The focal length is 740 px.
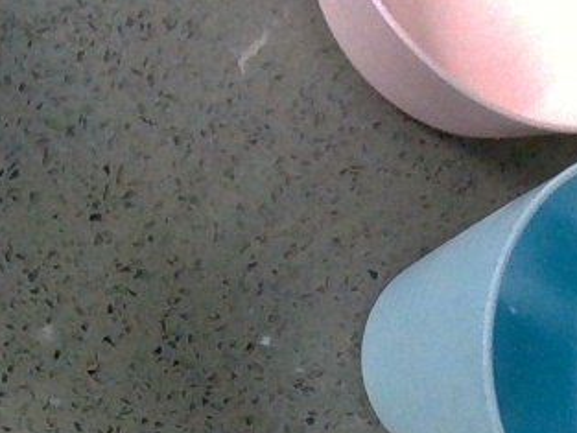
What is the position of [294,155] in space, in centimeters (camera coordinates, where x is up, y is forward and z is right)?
(1.6, 20.3, 0.2)

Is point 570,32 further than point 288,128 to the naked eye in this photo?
Yes

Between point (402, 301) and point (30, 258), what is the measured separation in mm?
87

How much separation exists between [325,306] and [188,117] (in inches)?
2.38

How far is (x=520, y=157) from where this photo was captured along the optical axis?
0.23m

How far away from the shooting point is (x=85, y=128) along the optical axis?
0.19 meters

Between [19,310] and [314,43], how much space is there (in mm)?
105

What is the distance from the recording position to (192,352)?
0.18 metres

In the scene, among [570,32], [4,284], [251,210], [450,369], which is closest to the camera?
[450,369]

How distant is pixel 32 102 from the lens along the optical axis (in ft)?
0.61

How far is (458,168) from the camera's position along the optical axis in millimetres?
217

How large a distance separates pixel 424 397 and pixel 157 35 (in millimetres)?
115

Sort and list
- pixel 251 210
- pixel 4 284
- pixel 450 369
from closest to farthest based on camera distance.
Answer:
1. pixel 450 369
2. pixel 4 284
3. pixel 251 210

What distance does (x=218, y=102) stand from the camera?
0.20 meters

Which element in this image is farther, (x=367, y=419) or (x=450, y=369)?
(x=367, y=419)

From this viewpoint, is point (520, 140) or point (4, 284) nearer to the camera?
point (4, 284)

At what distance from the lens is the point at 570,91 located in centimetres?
21.1

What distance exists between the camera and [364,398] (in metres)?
0.19

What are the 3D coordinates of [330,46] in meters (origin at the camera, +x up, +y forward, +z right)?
(0.047, 0.213, 0.013)

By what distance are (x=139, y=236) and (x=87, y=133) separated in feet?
0.09

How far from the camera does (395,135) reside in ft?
0.70

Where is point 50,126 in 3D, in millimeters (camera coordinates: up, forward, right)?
(21, 186, -56)

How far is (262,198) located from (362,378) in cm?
5.5
